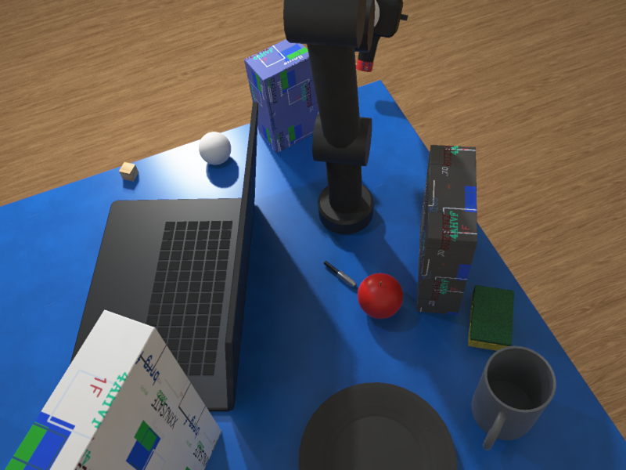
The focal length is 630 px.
distance camera the box @ (283,93)
Round it.
Answer:
~102 cm
distance camera the block @ (128,171)
Round it.
Answer:
~109 cm
distance camera the mug @ (516,388)
Round it.
Answer:
~84 cm
distance camera pixel (588,328)
Round it.
Answer:
~169 cm
distance camera pixel (225,236)
Round it.
Answer:
~100 cm
distance camera pixel (48,118)
Round it.
Answer:
~229 cm
how far apart the box @ (283,93) and pixel (225,236)
Round it.
Answer:
~25 cm
Depth check: which is nearer the camera, pixel (492,359) or pixel (223,261)?
Answer:
Pixel (492,359)
